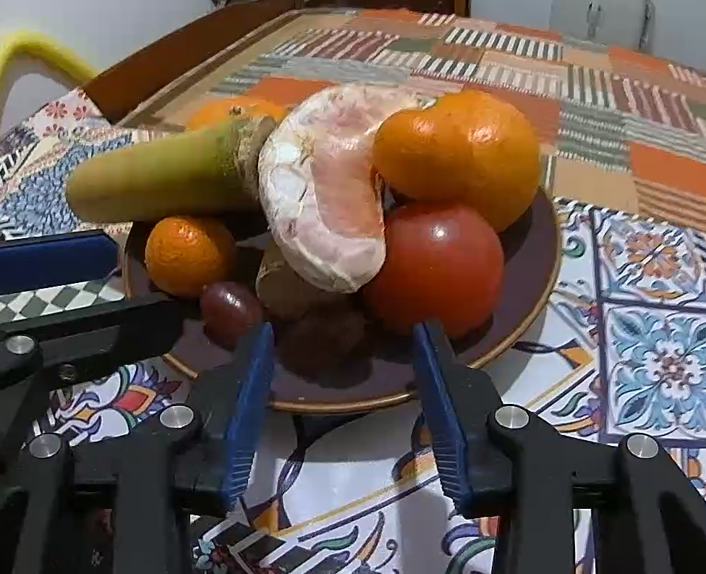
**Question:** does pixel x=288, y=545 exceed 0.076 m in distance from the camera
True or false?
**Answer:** true

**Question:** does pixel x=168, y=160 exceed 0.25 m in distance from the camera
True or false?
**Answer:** false

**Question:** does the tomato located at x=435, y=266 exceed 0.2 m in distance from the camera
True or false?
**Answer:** false

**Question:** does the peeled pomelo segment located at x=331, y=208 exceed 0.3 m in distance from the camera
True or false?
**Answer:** false

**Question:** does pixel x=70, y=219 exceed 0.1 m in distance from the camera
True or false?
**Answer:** true

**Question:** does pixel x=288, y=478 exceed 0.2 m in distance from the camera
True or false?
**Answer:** false

